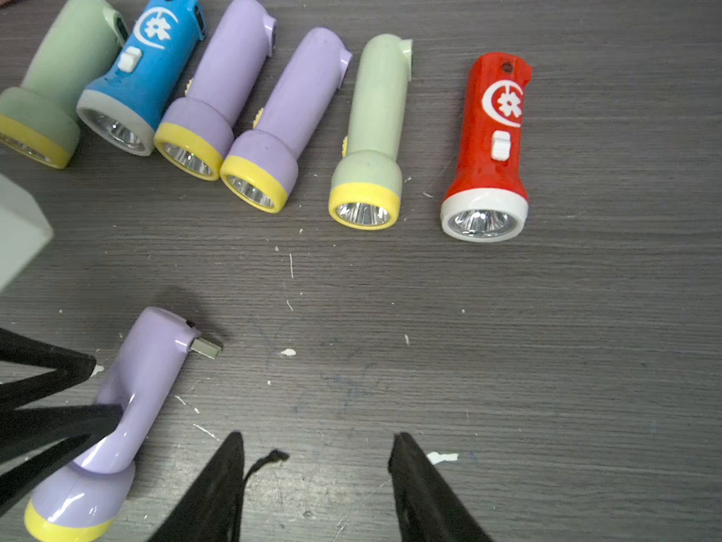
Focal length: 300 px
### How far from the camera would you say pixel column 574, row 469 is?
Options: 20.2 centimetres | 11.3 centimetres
20.2 centimetres

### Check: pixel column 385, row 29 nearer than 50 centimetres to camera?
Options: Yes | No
Yes

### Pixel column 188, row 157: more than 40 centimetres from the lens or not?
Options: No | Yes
No

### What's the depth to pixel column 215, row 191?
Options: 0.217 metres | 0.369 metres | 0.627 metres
0.217 metres

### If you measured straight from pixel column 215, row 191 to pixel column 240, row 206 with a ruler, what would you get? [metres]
0.023 metres

